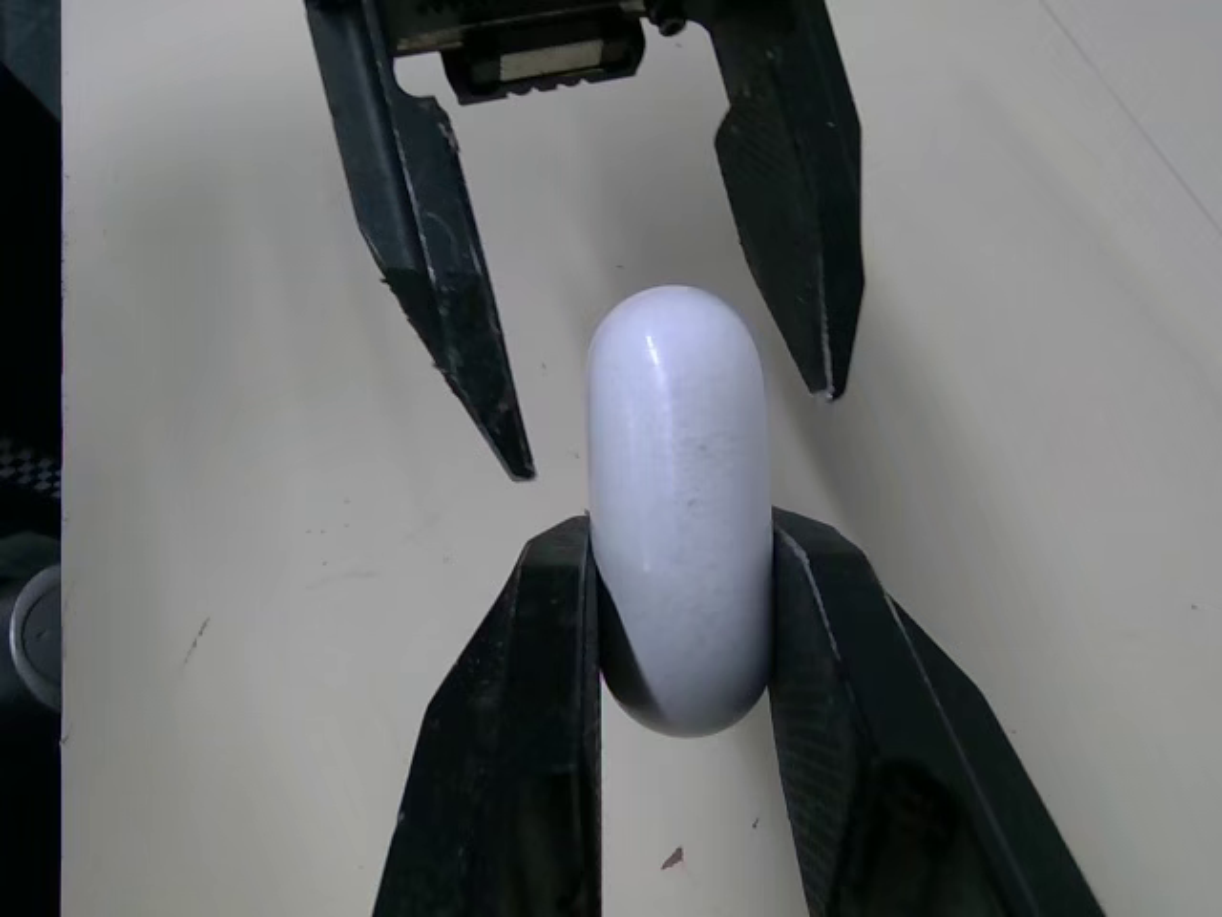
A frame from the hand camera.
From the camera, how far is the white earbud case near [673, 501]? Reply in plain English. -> Measured from the camera, the white earbud case near [673, 501] is 7.6 cm away.
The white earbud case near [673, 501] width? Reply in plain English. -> A gripper closing on the white earbud case near [673, 501] needs an opening of about 1.9 cm.
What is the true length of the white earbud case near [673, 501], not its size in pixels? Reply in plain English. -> The actual length of the white earbud case near [673, 501] is close to 4.9 cm.
